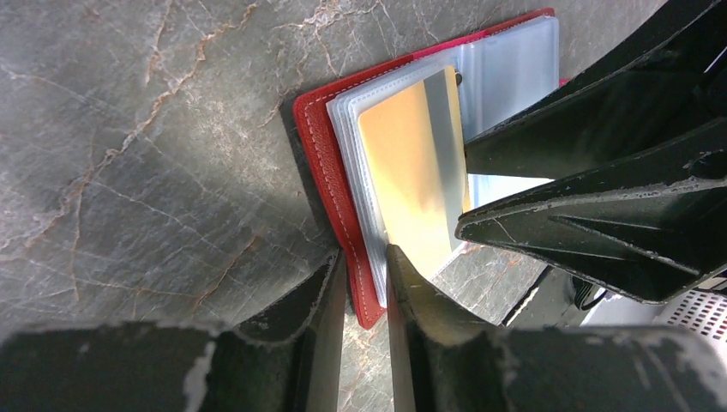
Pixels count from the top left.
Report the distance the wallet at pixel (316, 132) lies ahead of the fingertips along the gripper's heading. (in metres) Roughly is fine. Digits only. 0.02
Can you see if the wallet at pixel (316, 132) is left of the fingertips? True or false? True
